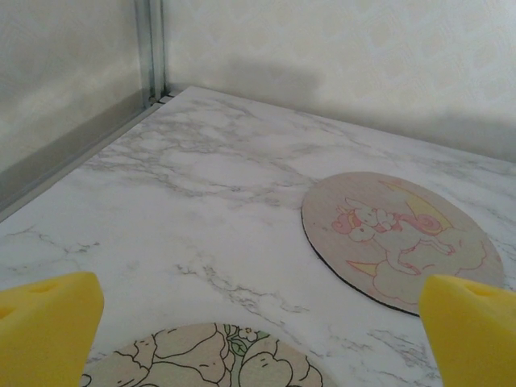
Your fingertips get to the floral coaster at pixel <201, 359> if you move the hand 1.3 in left, 3.9 in down and 1.6 in forward.
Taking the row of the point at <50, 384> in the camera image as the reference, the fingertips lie above it.
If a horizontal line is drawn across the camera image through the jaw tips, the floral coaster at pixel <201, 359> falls below it.
